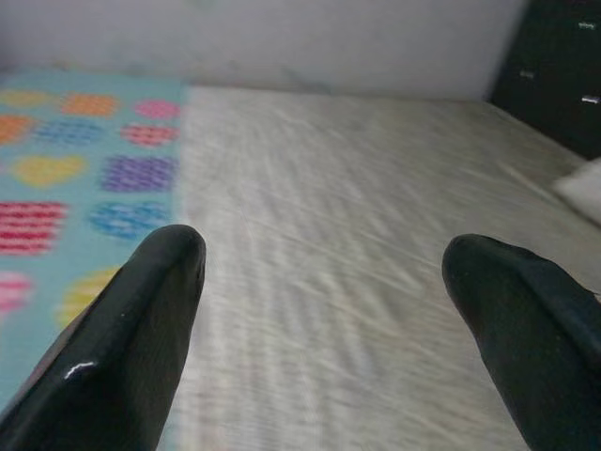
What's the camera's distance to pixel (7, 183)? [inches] 27.6 in.
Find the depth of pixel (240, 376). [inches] 18.5 in.
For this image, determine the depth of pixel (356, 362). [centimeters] 51.0 cm.
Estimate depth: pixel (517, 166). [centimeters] 113.5 cm.
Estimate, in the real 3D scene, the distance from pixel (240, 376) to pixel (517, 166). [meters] 1.039 m.
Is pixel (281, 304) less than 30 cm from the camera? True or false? False.
